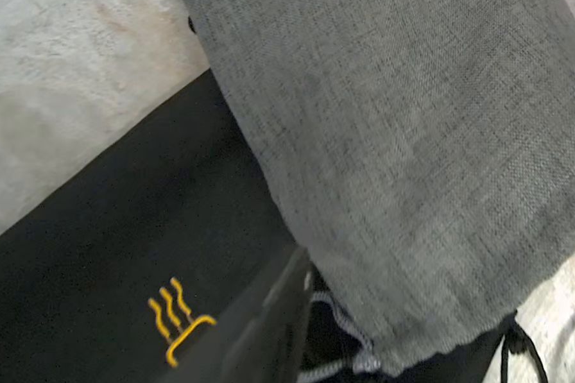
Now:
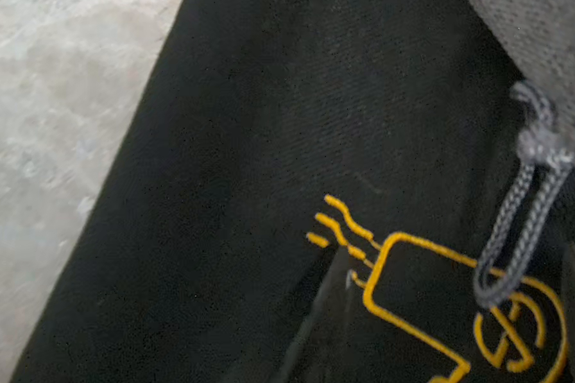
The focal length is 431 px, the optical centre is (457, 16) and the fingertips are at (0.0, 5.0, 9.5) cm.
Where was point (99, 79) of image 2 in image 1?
[45, 139]
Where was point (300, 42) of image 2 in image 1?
[202, 179]
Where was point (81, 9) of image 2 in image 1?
[56, 85]
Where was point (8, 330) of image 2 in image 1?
out of view
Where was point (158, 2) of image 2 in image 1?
[117, 107]
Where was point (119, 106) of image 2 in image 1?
[51, 164]
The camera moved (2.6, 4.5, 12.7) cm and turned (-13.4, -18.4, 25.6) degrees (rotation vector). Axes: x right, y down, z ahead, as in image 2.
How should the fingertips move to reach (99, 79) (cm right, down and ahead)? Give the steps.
Same point in image 1: (45, 139)
Lens distortion: small
With the camera's turn undone = (45, 139) rotated by (13.4, 18.4, -25.6) degrees = (314, 124)
Parallax in x = 314 - 99 = 215 px
Pixels from centre = 314 - 457 = -143 px
Depth = (focal length * move right - pixels from centre * move ahead) / parallax = (431 * 2.6 - (-143) * 12.7) / 215 = (1120.6 - (-1816.1)) / 215 = 2936.7 / 215 = 13.7 cm
Right of the camera = (x - centre x) * depth / focal length = (99 - 457) * 13.7 / 431 = -11.4 cm
Down from the camera = (y - centre y) * depth / focal length = (79 - 16) * 13.7 / 431 = 2.0 cm
Offset = (right, down, depth) - fingertips = (-11.4, 2.0, 13.7) - (0.0, 5.0, 9.5) = (-11.4, -3.0, 4.2) cm
Would closing now pinch that exact spot? no
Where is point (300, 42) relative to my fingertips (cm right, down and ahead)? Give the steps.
Same point in image 1: (202, 179)
Lens distortion: small
With the camera's turn undone = (202, 179) rotated by (13.4, 18.4, -25.6) degrees = (428, 113)
Parallax in x = 428 - 300 = 128 px
Pixels from centre = 428 - 457 = -29 px
Depth = (focal length * move right - pixels from centre * move ahead) / parallax = (431 * 2.6 - (-29) * 12.7) / 128 = (1120.6 - (-368.3)) / 128 = 1488.9 / 128 = 11.6 cm
Right of the camera = (x - centre x) * depth / focal length = (300 - 457) * 11.6 / 431 = -4.2 cm
Down from the camera = (y - centre y) * depth / focal length = (42 - 16) * 11.6 / 431 = 0.7 cm
Offset = (right, down, depth) - fingertips = (-4.2, 0.7, 11.6) - (0.0, 5.0, 9.5) = (-4.2, -4.3, 2.1) cm
Would closing now pinch that exact spot? no
